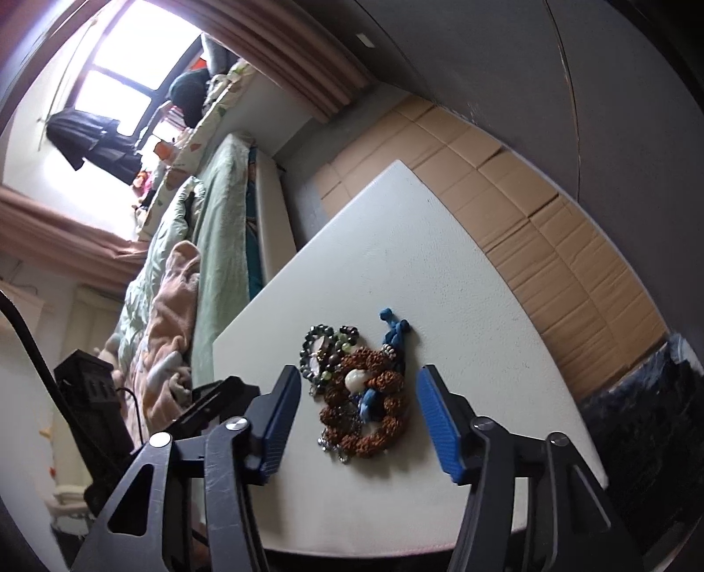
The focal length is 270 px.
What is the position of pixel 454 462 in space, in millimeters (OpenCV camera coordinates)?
(30, 49, 69)

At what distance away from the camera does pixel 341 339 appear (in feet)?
0.838

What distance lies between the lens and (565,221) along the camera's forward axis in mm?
503

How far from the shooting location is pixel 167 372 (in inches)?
18.58

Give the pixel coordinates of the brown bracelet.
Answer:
(374,423)

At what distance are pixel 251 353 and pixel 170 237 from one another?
28.11 inches

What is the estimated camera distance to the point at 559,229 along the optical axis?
0.512 meters

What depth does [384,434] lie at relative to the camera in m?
0.187

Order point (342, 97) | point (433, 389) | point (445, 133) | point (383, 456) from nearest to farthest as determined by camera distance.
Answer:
point (433, 389)
point (383, 456)
point (445, 133)
point (342, 97)

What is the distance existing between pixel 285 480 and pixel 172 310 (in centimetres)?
51.3

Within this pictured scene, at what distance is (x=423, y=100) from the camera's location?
3.127 ft

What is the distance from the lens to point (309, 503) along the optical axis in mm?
224

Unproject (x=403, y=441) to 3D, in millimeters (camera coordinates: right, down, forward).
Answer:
(37, 108, 191)

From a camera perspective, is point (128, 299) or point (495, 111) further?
point (128, 299)

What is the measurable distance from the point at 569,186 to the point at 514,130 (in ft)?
0.714

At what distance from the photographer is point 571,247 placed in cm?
48.3

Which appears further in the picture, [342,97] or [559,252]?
[342,97]

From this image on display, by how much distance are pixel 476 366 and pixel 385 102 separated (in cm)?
146.2
